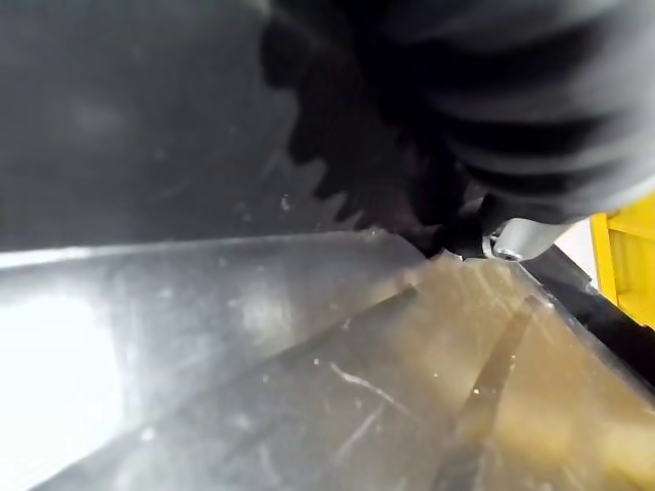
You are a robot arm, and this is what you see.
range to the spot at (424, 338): 10.0 cm
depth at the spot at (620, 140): 6.3 cm
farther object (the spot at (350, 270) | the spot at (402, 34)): The spot at (350, 270)
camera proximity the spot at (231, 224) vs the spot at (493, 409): The spot at (231, 224)
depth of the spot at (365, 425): 7.4 cm
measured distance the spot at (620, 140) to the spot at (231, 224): 8.1 cm
